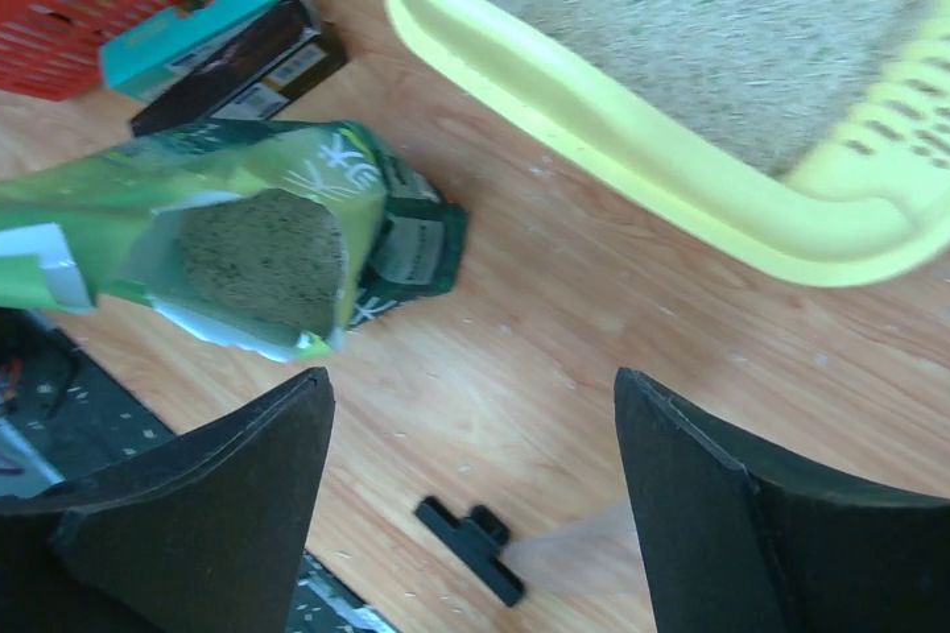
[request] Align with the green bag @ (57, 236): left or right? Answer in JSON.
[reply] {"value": "left"}
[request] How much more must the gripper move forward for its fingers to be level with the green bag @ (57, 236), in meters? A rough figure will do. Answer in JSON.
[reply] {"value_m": 0.06}
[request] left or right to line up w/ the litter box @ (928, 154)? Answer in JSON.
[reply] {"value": "right"}
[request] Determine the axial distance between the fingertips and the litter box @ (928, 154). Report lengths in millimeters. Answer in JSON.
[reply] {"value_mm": 138}
